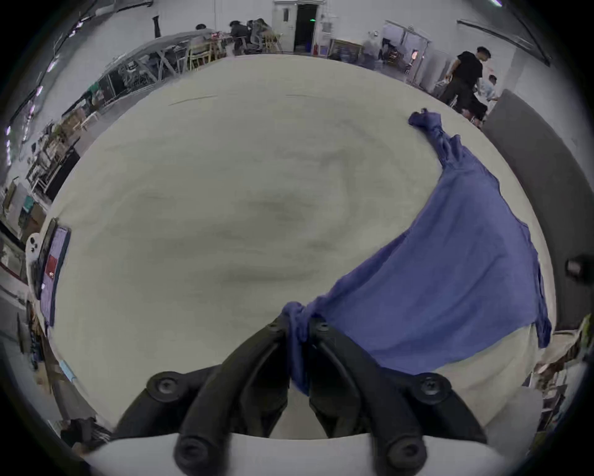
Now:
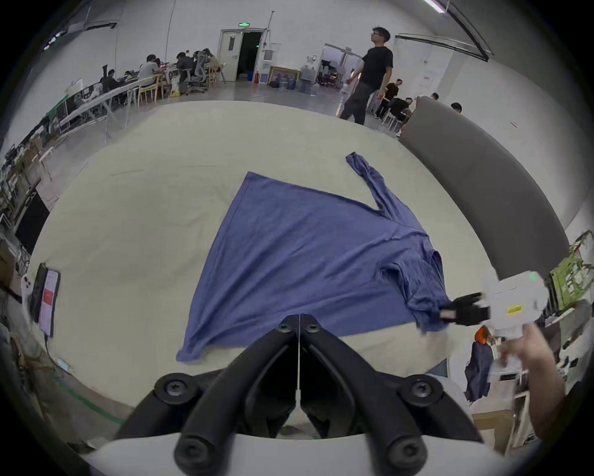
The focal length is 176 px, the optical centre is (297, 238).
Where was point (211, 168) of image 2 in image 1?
[326, 101]
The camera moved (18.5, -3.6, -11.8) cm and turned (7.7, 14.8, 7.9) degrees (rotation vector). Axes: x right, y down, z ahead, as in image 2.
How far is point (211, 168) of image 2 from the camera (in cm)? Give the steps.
In image 1: (326, 101)
Lens distortion: too large to triangulate
Estimated depth ≈ 42.6 cm
